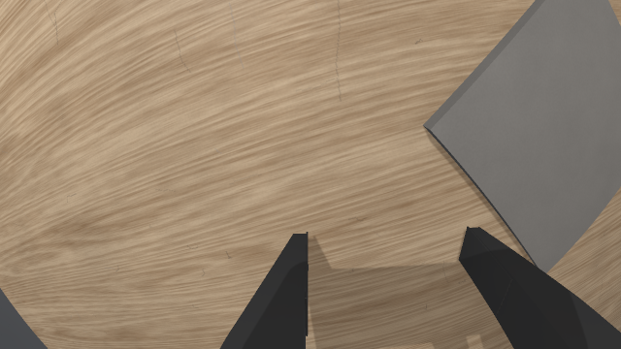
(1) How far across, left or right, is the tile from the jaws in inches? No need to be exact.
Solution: 2 inches to the right
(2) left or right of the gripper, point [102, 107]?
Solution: left
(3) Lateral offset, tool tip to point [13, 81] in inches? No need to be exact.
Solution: 7 inches to the left
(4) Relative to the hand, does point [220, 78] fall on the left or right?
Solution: left
